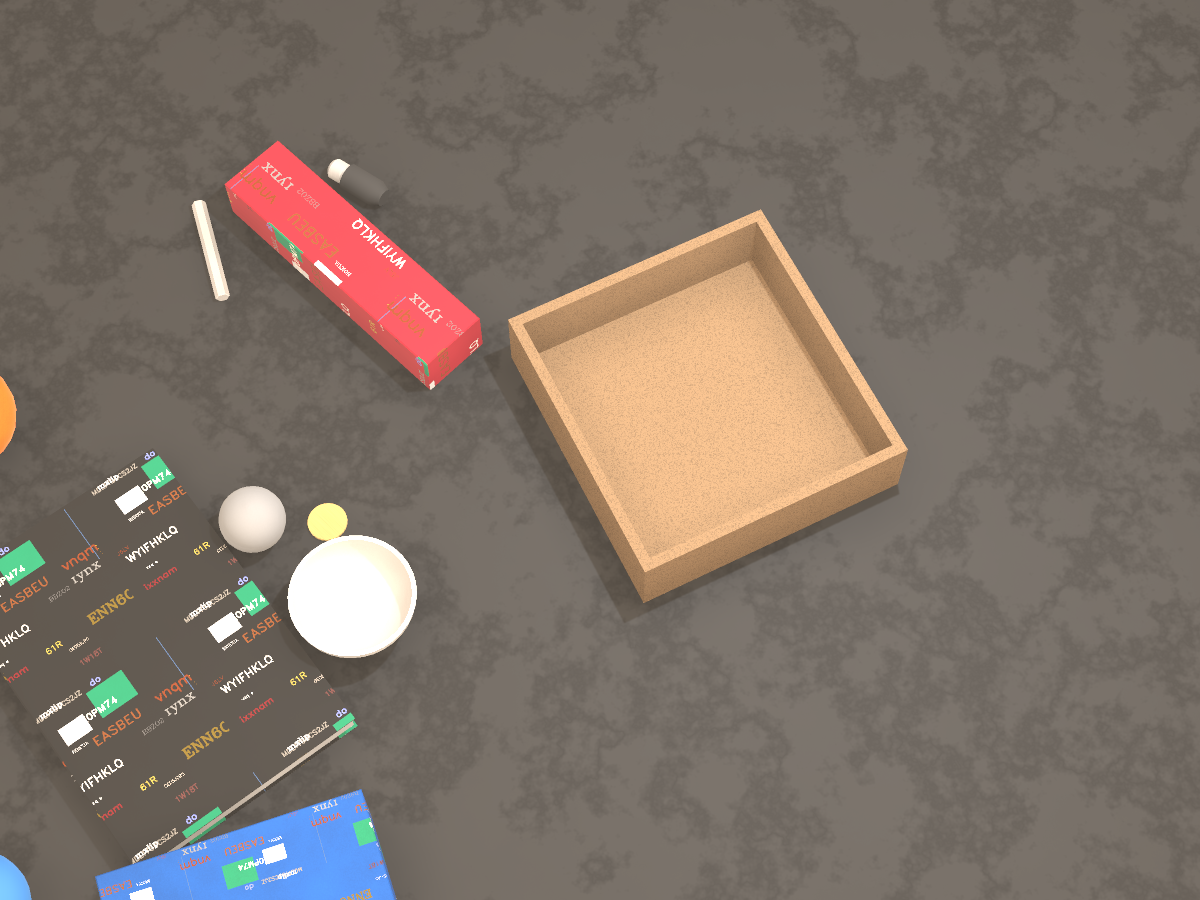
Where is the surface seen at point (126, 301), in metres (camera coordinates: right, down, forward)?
(-0.324, -0.102, 1.486)

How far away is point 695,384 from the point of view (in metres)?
1.454

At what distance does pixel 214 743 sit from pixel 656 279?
41.9 centimetres

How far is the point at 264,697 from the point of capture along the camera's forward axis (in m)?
1.350

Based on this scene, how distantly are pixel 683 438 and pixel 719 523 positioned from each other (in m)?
0.065

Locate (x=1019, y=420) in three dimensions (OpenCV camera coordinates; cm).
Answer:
(27.9, -2.0, 144.5)

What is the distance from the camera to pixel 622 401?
144.9 centimetres

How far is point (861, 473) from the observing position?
54.12 inches

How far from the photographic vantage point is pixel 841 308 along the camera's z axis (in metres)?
1.481

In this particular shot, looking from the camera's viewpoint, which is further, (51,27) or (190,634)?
(51,27)

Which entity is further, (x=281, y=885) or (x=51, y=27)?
(x=51, y=27)

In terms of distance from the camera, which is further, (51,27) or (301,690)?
(51,27)

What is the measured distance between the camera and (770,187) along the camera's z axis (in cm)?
152.2

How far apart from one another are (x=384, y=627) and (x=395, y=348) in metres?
0.193

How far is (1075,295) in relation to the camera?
1485 millimetres

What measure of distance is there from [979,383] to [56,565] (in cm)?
61.7

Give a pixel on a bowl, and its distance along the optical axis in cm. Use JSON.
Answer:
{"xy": [352, 596], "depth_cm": 139.1}

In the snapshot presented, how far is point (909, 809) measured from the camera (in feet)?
4.381
